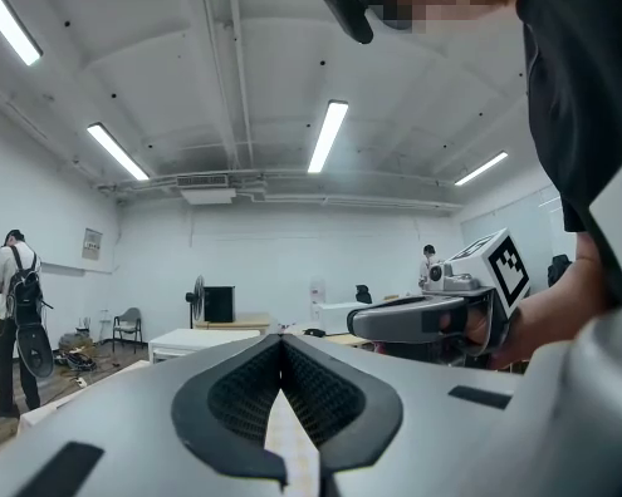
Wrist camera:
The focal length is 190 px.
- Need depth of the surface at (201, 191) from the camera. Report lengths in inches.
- 108.7 in.
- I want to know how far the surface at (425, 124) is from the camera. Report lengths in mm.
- 2771 mm.
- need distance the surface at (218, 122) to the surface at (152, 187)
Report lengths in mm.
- 1841 mm.
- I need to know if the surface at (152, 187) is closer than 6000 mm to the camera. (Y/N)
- Y.
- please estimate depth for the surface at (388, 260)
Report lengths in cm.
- 388.3 cm.
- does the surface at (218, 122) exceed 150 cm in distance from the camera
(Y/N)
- Y.
